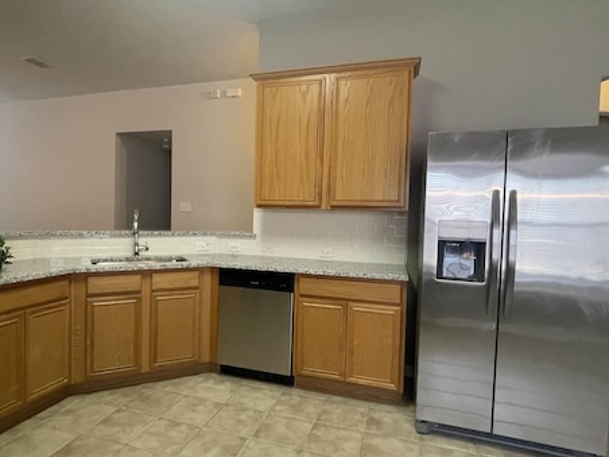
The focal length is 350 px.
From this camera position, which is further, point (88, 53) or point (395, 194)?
point (88, 53)

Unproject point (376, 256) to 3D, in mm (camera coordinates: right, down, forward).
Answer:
(584, 229, 3005)

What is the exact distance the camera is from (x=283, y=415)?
7.54 feet

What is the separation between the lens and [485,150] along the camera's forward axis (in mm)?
2068

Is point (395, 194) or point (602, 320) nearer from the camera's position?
point (602, 320)

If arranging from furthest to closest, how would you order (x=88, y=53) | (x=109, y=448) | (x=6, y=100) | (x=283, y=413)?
(x=6, y=100) → (x=88, y=53) → (x=283, y=413) → (x=109, y=448)

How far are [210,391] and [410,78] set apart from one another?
267cm

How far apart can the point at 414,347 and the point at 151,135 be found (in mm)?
4454

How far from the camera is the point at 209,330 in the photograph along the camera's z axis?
9.17ft

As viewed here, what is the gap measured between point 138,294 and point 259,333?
0.95 meters

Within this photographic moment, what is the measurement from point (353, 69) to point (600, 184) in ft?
5.40

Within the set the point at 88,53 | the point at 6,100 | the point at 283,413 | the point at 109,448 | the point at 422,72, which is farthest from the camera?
the point at 6,100

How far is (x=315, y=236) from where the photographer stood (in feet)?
10.2

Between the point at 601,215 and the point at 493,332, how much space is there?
2.71ft

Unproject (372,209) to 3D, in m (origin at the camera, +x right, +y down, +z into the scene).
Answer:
(0.49, -0.15, 2.68)

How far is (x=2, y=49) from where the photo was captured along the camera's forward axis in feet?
11.2

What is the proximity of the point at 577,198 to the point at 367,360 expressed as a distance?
1.57 m

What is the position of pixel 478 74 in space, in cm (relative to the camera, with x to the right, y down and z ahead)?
(131, -118, 277)

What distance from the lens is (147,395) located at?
7.99 ft

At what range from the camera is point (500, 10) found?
8.85ft

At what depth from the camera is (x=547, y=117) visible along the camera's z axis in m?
2.69

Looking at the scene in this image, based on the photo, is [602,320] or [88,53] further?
[88,53]

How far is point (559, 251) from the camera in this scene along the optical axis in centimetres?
202
